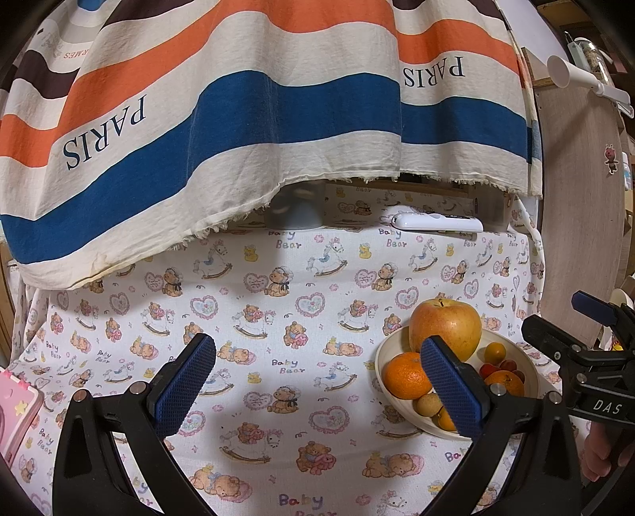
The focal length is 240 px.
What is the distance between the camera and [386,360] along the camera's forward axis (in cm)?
24.4

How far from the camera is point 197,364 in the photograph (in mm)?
83

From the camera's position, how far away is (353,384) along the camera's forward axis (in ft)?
0.769

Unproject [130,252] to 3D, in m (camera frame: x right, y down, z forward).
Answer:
(-0.181, -0.013, 0.187)

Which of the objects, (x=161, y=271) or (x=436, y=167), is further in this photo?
(x=436, y=167)

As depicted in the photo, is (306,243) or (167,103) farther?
(306,243)

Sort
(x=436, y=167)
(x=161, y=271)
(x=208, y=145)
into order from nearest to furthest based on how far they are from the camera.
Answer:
(x=208, y=145), (x=161, y=271), (x=436, y=167)

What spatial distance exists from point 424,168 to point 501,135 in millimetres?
135

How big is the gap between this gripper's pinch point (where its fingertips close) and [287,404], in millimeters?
128

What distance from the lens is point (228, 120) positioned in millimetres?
145

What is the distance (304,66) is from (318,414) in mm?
348

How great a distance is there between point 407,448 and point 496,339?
0.654ft

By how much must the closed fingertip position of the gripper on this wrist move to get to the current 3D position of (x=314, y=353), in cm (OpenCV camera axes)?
(-0.2, 7.4, 15.8)

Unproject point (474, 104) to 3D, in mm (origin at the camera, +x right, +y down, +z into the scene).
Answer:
(202, -205, 211)

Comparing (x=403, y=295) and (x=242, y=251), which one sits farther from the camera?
(x=403, y=295)

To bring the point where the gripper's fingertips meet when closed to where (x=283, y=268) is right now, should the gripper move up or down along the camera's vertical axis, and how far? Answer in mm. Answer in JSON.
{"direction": "up", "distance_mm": 31}

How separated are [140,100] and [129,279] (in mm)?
220

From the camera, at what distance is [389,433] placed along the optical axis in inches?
6.60

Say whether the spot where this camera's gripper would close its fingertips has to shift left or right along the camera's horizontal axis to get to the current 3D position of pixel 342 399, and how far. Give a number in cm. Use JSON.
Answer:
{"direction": "right", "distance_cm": 2.6}

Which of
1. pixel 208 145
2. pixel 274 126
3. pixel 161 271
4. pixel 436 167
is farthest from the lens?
pixel 436 167

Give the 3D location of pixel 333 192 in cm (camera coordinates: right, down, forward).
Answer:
(3.0, -12.1, 39.6)

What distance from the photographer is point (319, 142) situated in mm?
228

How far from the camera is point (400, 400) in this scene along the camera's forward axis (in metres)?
0.188

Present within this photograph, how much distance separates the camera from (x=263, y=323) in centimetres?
29.5

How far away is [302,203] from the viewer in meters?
0.282

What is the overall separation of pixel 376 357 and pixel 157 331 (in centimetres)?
27.6

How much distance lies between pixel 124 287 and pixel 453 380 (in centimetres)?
35.5
